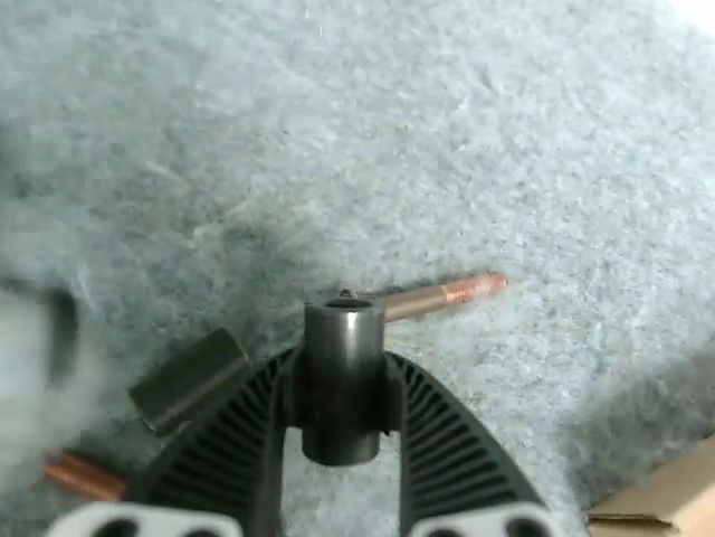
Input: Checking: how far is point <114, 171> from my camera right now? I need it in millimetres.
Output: The camera is 186 millimetres from point <114, 171>.
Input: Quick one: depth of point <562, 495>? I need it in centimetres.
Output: Somewhere near 17.7 centimetres.
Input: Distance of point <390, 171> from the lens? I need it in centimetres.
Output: The camera is 21.7 centimetres from point <390, 171>.
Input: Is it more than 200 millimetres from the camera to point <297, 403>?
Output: No.
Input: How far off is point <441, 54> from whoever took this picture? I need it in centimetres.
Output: It's about 25.5 centimetres away.
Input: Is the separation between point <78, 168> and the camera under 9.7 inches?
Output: Yes.
